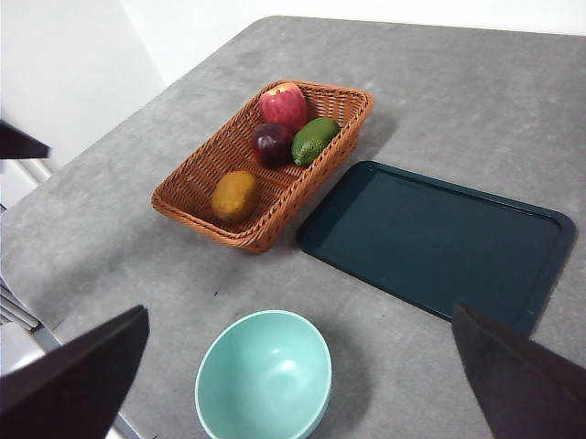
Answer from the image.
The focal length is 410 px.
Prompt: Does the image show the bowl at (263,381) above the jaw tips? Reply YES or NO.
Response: NO

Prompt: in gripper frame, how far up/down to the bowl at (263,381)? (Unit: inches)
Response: down: 8.5 in

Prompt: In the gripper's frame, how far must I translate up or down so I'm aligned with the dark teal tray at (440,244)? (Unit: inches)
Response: down: 4.6 in

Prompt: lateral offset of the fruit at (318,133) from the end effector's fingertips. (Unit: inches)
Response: right: 0.9 in

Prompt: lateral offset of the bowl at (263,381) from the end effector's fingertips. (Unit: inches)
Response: left: 1.4 in

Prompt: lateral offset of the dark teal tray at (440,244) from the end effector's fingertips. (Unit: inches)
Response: right: 5.9 in

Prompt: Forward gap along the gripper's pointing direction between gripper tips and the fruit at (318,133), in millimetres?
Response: approx. 439 mm

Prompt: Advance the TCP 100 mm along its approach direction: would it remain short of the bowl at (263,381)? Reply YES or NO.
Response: YES

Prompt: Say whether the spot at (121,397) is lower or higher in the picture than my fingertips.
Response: lower

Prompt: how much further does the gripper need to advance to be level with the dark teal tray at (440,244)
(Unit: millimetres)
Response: approx. 301 mm

